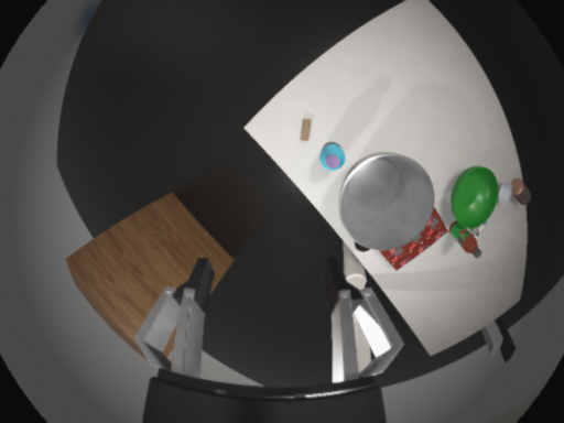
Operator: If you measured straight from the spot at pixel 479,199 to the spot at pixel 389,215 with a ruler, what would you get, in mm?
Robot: 405 mm
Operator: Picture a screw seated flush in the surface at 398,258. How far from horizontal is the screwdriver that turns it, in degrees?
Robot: 90°
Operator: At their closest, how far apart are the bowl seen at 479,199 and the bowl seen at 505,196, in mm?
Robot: 47 mm
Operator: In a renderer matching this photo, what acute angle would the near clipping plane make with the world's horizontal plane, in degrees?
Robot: 28°
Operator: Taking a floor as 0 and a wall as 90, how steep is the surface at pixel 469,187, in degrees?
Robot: 0°
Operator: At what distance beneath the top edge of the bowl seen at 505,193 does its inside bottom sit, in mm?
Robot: 36 mm
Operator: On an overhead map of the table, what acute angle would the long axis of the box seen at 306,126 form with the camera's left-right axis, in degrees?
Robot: 84°
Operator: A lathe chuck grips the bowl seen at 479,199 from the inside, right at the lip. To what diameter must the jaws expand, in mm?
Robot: 213 mm
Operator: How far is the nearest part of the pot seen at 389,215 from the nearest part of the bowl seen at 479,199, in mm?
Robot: 152 mm
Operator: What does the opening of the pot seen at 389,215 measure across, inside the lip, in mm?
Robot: 240 mm
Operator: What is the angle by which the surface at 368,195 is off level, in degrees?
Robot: 0°
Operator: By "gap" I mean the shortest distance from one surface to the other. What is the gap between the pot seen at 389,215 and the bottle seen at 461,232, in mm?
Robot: 240 mm
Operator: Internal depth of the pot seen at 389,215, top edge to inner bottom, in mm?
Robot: 170 mm
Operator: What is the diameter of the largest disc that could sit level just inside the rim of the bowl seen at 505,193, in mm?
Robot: 84 mm
